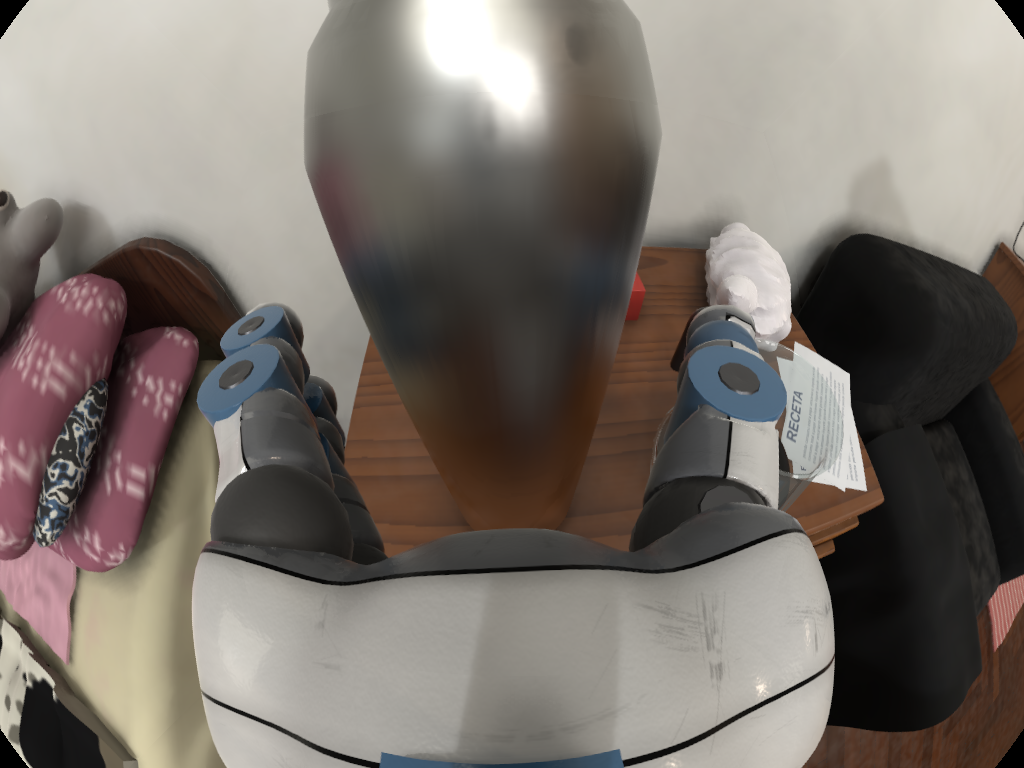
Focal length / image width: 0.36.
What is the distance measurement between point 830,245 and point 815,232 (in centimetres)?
5.9

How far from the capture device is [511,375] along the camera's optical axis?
8.8 centimetres

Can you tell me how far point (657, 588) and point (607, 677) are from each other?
1.4 cm

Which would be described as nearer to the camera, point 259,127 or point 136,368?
point 259,127

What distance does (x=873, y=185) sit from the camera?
0.342m

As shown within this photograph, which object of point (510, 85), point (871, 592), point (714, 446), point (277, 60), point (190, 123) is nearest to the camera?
point (510, 85)

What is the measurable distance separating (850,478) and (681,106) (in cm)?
44.2

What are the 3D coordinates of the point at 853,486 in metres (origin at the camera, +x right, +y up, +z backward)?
(0.334, -0.100, -0.245)

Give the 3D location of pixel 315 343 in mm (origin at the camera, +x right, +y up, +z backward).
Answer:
(-353, 73, -602)

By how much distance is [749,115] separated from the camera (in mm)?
309

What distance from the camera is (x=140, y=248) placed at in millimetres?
331

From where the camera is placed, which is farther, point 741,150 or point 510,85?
point 741,150

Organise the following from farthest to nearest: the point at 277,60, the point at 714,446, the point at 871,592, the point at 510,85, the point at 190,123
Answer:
the point at 871,592 → the point at 190,123 → the point at 277,60 → the point at 714,446 → the point at 510,85

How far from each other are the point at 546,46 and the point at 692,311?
40.4 centimetres

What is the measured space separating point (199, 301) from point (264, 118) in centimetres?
31.2

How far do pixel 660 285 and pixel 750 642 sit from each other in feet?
1.443

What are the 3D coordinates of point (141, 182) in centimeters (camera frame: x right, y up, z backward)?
(-53.8, 29.2, -28.6)

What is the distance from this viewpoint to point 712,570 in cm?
3.7

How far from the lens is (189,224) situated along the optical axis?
0.368 metres

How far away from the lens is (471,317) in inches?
2.85

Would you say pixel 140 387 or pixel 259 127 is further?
pixel 140 387

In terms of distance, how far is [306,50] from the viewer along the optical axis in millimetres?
236

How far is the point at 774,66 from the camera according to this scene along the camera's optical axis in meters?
0.247
